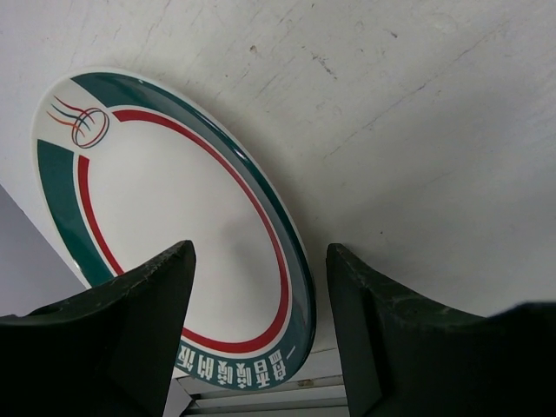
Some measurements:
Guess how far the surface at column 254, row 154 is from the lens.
15.2 cm
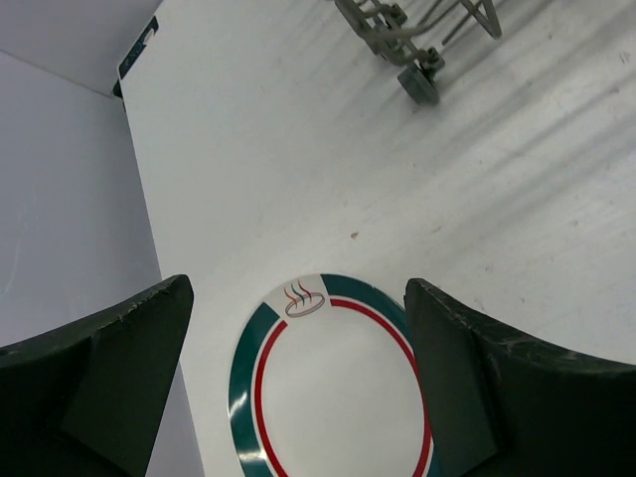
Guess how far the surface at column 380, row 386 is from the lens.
28.0 cm
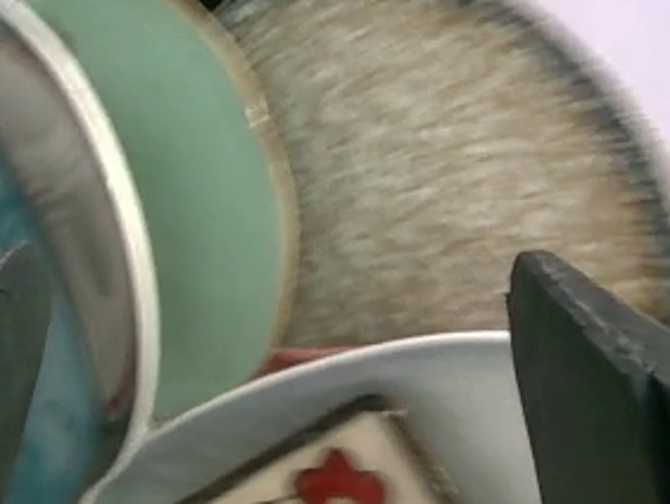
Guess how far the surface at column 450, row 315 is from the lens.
38.4 cm
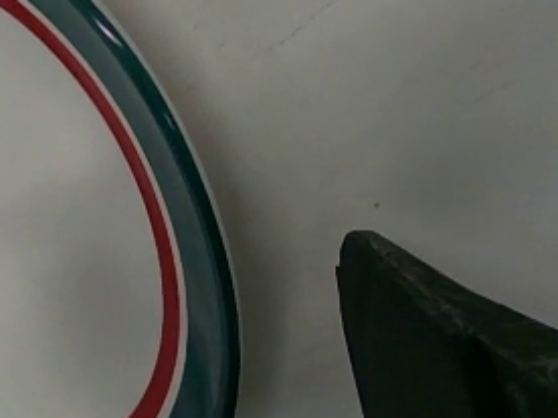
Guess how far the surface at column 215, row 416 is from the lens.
17.6 cm
